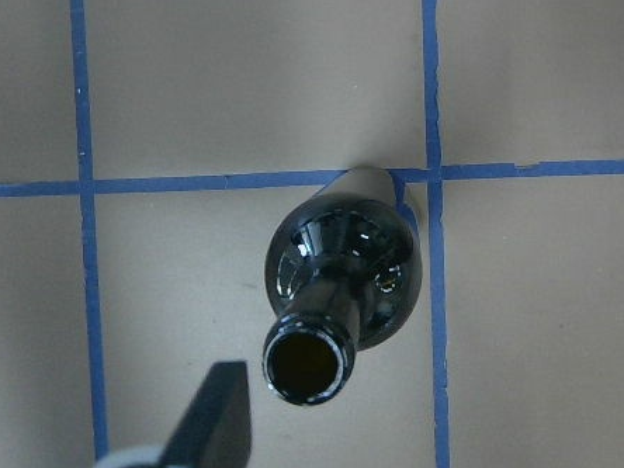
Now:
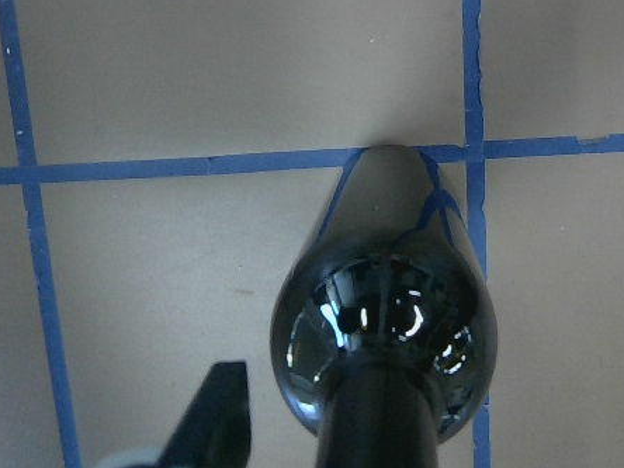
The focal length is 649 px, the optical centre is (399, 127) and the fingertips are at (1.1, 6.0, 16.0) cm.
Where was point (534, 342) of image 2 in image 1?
[484, 334]
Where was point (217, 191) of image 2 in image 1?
[232, 203]
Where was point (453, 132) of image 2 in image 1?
[417, 158]
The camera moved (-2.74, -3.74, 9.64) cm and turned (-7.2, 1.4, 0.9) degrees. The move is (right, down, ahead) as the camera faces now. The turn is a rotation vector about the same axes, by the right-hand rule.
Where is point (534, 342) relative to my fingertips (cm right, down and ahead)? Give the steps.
Match in image 1: (484, 334)
Lens distortion: small
Corrected for the turn = (484, 334) rotated by (7.2, -1.4, -0.9) degrees = (468, 246)
Disparity in y = 246 - 342 = -96 px
Pixels from centre = 246 - 127 = 119 px
Depth = (focal length * move down - pixels from centre * move ahead) / disparity = (649 * (-3.74) - 119 * 9.64) / (-96) = (-2427.26 - 1147.16) / (-96) = -3574.42 / (-96) = 37.2 cm
Right of the camera = (x - centre x) * depth / focal length = (534 - 399) * 37.2 / 649 = 7.7 cm
Down from the camera = (y - centre y) * depth / focal length = (342 - 127) * 37.2 / 649 = 12.3 cm
From the fingertips = (right, down, depth) - fingertips = (7.7, 12.3, 37.2) - (1.1, 6.0, 16.0) = (6.6, 6.3, 21.2) cm
Between the fingers? no
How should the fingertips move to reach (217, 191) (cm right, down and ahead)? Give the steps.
Match in image 1: (232, 203)
Lens distortion: small
Corrected for the turn = (232, 203) rotated by (7.2, -1.4, -0.9) degrees = (217, 124)
Disparity in y = 124 - 191 = -67 px
Pixels from centre = 124 - 127 = -3 px
Depth = (focal length * move down - pixels from centre * move ahead) / disparity = (649 * (-3.74) - (-3) * 9.64) / (-67) = (-2427.26 - (-28.92)) / (-67) = -2398.34 / (-67) = 35.8 cm
Right of the camera = (x - centre x) * depth / focal length = (217 - 399) * 35.8 / 649 = -10.0 cm
Down from the camera = (y - centre y) * depth / focal length = (191 - 127) * 35.8 / 649 = 3.5 cm
From the fingertips = (right, down, depth) - fingertips = (-10.0, 3.5, 35.8) - (1.1, 6.0, 16.0) = (-11.1, -2.5, 19.8) cm
Between the fingers? no
